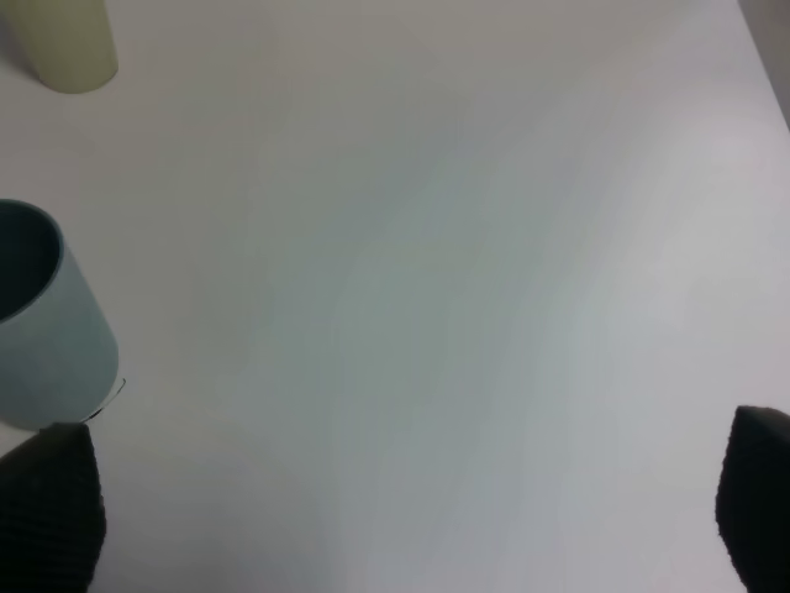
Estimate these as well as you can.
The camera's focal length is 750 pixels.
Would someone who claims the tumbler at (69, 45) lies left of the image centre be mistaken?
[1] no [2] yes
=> 1
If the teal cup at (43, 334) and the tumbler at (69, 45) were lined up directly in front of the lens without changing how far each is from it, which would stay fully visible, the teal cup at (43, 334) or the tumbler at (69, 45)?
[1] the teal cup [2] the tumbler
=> 1
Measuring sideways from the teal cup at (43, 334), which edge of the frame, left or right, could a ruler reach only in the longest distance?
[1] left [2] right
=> 2
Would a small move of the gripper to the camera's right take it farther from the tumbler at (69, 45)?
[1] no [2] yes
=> 2
